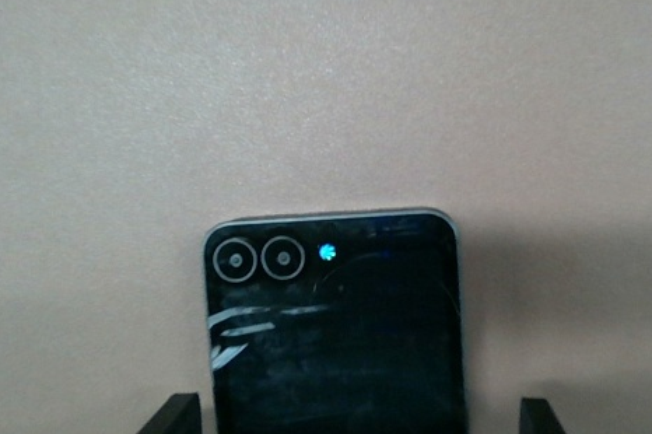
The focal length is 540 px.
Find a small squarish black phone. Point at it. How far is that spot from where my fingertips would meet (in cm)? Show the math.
Where the fingertips would meet: at (365, 410), depth ≈ 16.4 cm
Small squarish black phone: at (336, 317), depth ≈ 15.6 cm
Ahead = object depth − fingertip depth = 15.6 − 16.4 = -0.8 cm
Right of the fingertips ≈ -0.8 cm
Down from the fingertips ≈ -3.0 cm
Total distance = √(ahead² + right² + down²) = √((-0.8)² + (-0.8)² + (-3.0)²) = 3.2 cm
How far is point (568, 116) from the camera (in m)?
0.16
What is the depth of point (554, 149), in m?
0.16
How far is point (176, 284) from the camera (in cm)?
16.6
